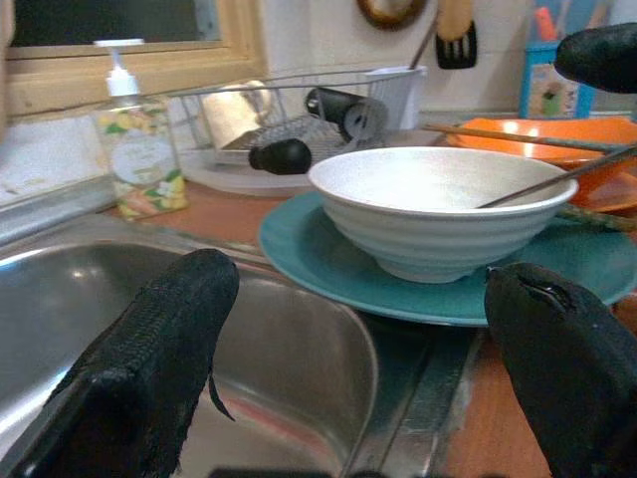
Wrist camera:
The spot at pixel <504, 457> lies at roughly 156 millimeters from the camera.
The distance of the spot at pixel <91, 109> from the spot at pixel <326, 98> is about 338 millimeters.
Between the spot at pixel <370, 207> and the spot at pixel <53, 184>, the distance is 423 millimeters.
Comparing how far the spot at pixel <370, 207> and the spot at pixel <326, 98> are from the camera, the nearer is the spot at pixel <370, 207>.
